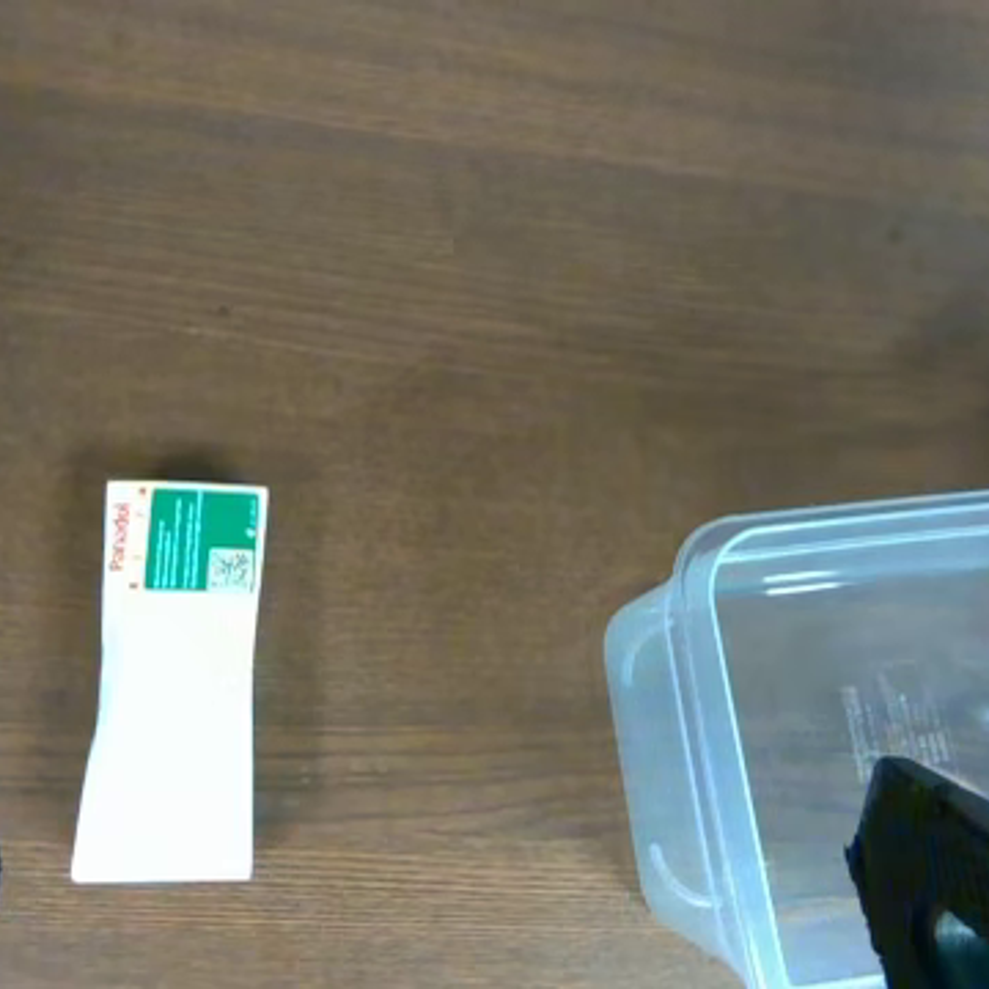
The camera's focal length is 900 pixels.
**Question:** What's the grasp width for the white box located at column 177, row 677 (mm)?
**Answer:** 46 mm

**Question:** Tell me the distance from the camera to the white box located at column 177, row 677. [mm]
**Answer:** 271 mm

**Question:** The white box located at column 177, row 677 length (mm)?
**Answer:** 120 mm

